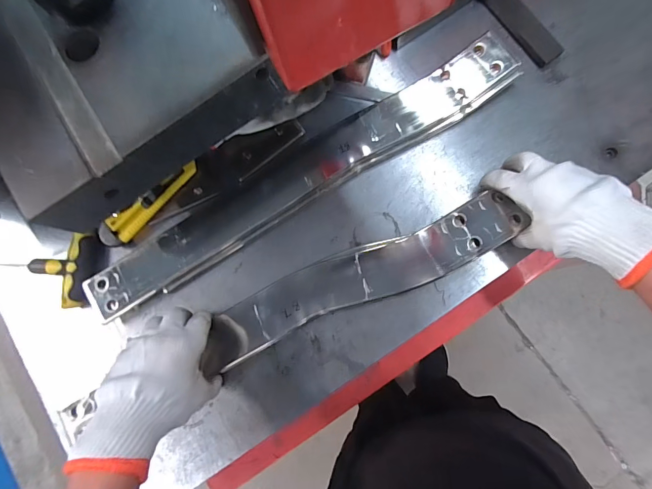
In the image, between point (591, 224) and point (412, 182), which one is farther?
point (412, 182)

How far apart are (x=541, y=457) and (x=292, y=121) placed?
465 millimetres

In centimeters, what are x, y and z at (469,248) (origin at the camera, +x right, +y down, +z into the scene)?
(15.8, 0.4, 38.7)

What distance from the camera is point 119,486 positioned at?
29.8 cm

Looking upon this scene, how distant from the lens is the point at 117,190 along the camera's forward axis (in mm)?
378

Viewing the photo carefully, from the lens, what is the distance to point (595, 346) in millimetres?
1124

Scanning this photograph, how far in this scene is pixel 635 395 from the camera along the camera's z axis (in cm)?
107.7

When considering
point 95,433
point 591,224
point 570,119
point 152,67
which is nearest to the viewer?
point 591,224

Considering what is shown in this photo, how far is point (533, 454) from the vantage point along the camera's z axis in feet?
1.126

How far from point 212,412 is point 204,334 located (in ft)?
0.362

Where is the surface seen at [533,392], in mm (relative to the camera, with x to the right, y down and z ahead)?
(713, 506, 1180)

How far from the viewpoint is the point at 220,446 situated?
431mm

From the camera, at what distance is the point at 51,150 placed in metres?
0.358

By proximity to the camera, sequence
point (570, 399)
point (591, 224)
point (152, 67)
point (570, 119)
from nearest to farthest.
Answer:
point (591, 224) < point (152, 67) < point (570, 119) < point (570, 399)

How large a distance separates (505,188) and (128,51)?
1.253 ft

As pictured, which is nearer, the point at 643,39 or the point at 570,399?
the point at 643,39

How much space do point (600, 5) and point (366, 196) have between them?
15.19 inches

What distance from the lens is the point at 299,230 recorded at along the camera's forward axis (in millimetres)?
457

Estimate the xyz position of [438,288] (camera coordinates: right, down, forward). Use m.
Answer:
(0.132, 0.051, 0.410)

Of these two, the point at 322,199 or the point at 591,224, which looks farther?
the point at 322,199

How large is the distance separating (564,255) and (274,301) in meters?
0.304

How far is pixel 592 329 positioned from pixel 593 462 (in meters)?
0.445

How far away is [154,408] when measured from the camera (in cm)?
33.3
